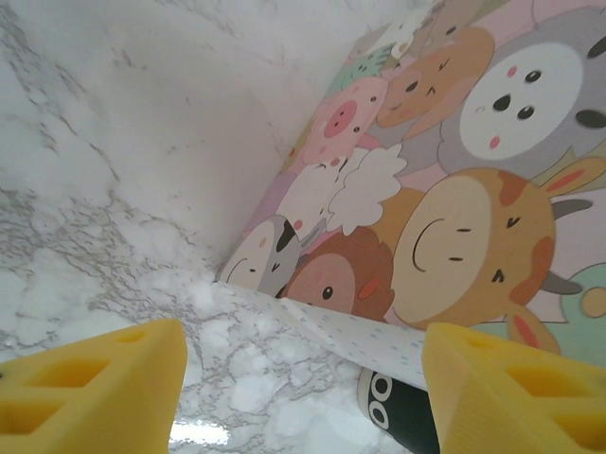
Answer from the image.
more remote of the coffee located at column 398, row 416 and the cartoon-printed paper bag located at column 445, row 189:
The coffee.
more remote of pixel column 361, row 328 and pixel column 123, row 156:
Pixel column 123, row 156.
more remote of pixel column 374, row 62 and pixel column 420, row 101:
Pixel column 374, row 62.
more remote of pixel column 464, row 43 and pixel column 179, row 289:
Pixel column 179, row 289.
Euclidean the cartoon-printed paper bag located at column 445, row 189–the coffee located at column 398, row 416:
19 centimetres.
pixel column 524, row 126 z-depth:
12 centimetres.
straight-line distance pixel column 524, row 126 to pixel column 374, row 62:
13 centimetres.
